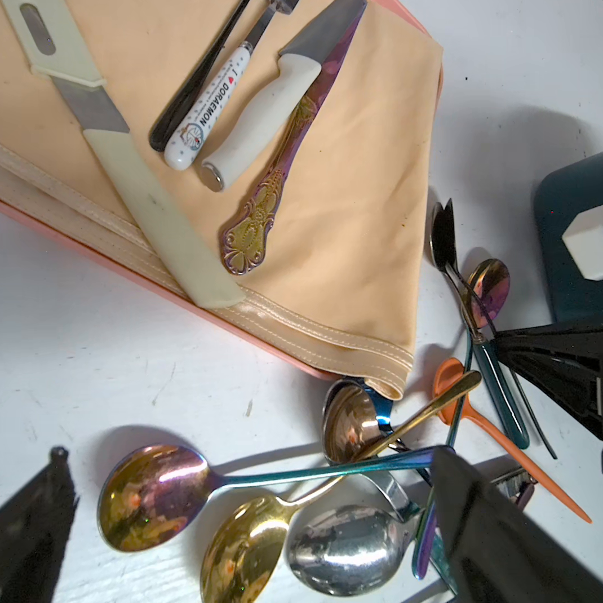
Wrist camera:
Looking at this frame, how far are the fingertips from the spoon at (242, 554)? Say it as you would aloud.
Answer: eleven centimetres
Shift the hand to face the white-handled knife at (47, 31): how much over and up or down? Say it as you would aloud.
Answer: ten centimetres to the left; ten centimetres up
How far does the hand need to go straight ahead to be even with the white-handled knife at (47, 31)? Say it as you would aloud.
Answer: fourteen centimetres
